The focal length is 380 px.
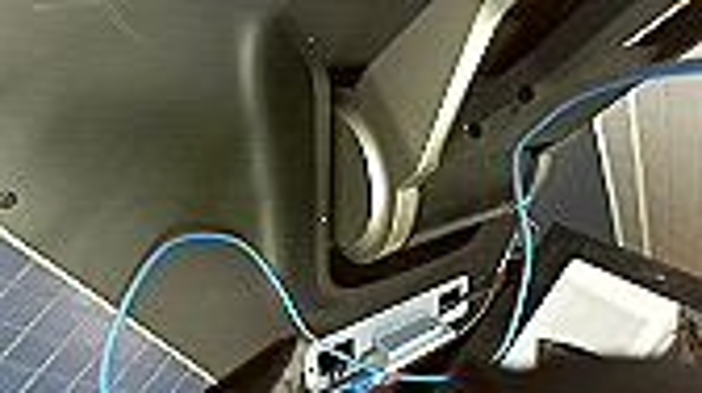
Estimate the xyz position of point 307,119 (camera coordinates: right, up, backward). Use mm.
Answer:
(-26, 59, -250)

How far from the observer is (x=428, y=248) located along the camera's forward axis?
0.389 metres

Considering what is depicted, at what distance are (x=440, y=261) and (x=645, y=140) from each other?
1241 millimetres

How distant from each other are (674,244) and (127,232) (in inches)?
79.99

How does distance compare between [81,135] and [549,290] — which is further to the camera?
[549,290]

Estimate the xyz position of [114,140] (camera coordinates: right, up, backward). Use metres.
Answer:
(-0.138, 0.040, -0.222)

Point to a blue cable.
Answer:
(206,236)

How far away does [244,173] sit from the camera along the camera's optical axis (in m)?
0.268

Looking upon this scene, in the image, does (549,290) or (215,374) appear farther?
(549,290)

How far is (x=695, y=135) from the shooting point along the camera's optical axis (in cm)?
108.5

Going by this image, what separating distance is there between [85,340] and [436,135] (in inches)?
24.26

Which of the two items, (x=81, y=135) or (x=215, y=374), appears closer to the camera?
(x=81, y=135)

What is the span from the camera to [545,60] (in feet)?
0.532

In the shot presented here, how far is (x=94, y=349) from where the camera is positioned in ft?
1.872

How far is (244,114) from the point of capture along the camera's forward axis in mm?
259

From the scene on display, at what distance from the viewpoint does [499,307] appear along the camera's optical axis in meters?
0.966

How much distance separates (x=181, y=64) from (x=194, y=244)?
0.118 metres

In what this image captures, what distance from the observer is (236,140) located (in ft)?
0.853
